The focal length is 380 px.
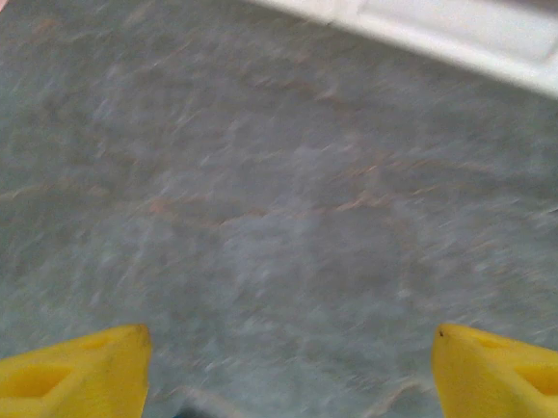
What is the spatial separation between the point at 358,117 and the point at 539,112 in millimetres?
94

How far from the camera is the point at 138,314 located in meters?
0.22

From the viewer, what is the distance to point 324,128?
21.7 centimetres

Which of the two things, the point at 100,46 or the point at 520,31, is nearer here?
the point at 520,31

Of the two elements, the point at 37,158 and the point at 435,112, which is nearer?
the point at 435,112

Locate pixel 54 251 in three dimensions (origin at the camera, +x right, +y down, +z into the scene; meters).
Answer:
(-0.141, 0.027, 0.240)

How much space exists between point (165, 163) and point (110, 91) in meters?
0.07

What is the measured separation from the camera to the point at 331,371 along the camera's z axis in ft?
0.62

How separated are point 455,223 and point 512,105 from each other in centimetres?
7.2

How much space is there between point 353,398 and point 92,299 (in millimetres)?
158

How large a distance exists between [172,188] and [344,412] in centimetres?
15.5

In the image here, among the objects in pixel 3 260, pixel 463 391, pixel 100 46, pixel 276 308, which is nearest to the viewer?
pixel 463 391

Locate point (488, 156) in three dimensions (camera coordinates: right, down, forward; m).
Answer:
(0.109, -0.027, 0.192)

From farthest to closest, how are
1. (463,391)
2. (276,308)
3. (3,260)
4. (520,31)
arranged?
1. (3,260)
2. (276,308)
3. (520,31)
4. (463,391)

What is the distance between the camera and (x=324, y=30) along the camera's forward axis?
0.758ft

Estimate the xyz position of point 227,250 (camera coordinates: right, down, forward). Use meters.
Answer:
(-0.029, 0.023, 0.214)

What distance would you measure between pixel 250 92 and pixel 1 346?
21.6cm

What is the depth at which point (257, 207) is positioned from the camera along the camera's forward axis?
0.21m

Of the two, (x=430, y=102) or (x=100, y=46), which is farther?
(x=100, y=46)

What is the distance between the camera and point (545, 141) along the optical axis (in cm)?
18.7

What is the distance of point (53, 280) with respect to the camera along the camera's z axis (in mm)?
235

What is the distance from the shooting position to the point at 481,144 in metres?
0.19

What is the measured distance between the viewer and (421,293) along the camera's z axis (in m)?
0.19
